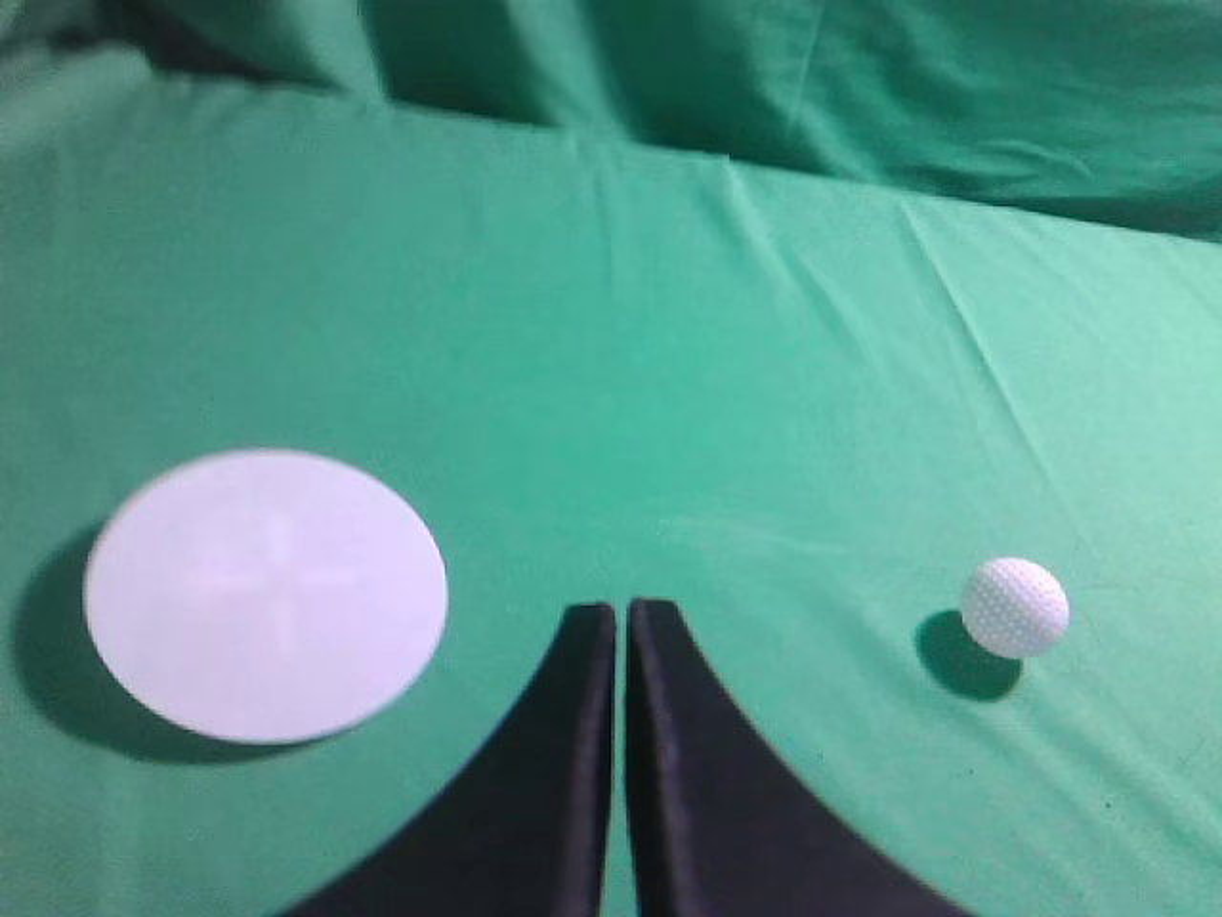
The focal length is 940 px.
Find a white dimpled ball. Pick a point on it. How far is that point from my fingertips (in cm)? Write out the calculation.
Where the fingertips would meet: pixel (628, 673), depth ~ 12.0 cm
White dimpled ball: pixel (1016, 606), depth ~ 36.8 cm
Ahead = object depth - fingertip depth = 36.8 - 12.0 = 24.8 cm
Right of the fingertips ~ 15.6 cm
Down from the fingertips ~ 3.8 cm
Distance = sqrt(ahead**2 + right**2 + down**2) = sqrt(24.8**2 + 15.6**2 + 3.8**2) = 29.5 cm
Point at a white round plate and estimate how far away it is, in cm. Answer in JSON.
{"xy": [264, 587], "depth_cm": 33.2}
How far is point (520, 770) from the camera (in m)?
0.079
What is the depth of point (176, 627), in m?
0.312
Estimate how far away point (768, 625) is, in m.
0.377
